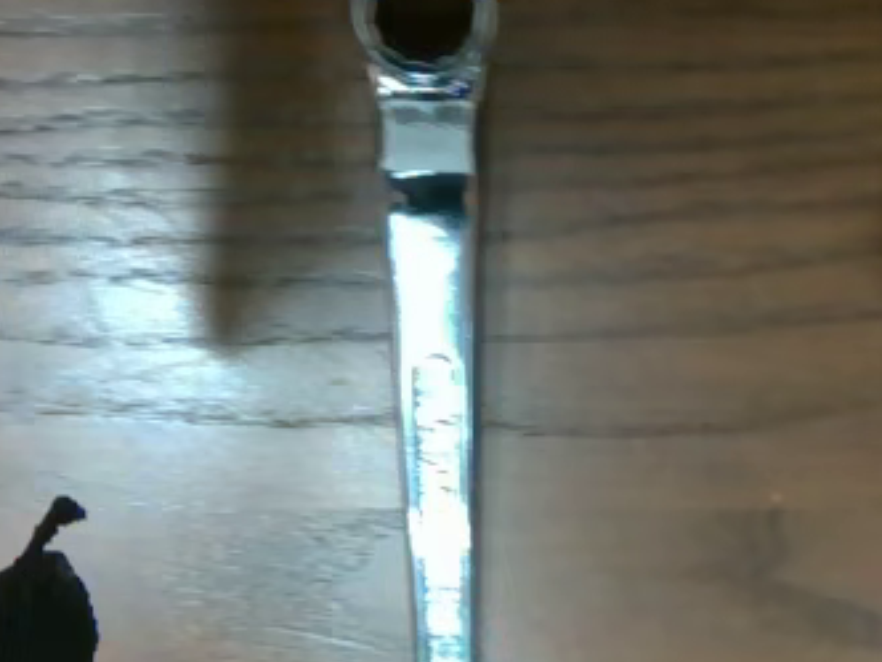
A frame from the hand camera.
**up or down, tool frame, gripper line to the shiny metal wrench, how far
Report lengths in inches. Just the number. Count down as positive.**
-2.1

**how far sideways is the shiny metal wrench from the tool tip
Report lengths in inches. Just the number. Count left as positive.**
+0.3

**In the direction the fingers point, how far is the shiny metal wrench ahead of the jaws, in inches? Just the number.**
1.0

